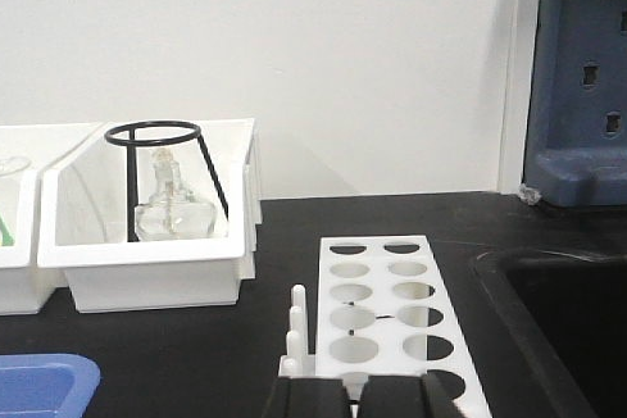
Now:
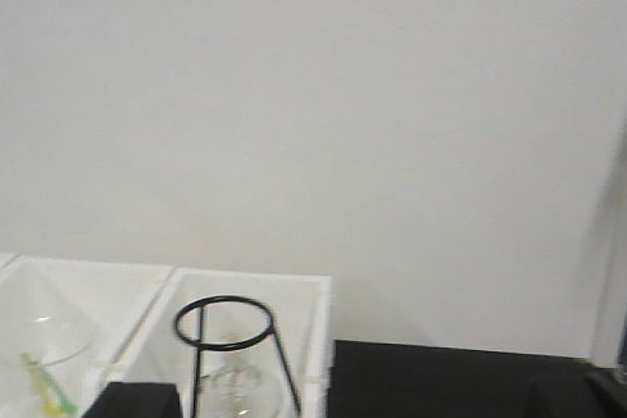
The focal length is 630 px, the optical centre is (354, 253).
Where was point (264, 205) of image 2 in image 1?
[184, 66]
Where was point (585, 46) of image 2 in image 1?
out of view
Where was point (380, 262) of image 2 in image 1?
[299, 114]
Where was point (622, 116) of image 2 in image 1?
out of view
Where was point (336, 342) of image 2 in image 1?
[267, 200]
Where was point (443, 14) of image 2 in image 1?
out of view
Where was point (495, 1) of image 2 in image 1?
out of view
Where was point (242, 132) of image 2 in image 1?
out of view
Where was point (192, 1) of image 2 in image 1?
out of view
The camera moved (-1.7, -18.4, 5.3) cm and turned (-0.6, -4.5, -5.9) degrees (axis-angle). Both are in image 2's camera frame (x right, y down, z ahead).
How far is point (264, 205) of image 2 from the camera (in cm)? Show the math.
Match in image 1: (184, 66)
Lens distortion: small
Without the rotation = (184, 66) rotated by (0.6, 4.5, 5.9) degrees = (256, 48)
Parallax in y = 48 - 205 = -157 px
Pixels from centre = 48 - 253 = -205 px
Depth = (focal length * move down - pixels from centre * move ahead) / parallax = (630 * (-18.4) - (-205) * 5.3) / (-157) = (-11592 - (-1086.5)) / (-157) = -10505.5 / (-157) = 66.9 cm
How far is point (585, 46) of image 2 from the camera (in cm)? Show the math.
Match in image 1: out of view, so can't triangulate
Estimated depth ≈ 58.7 cm
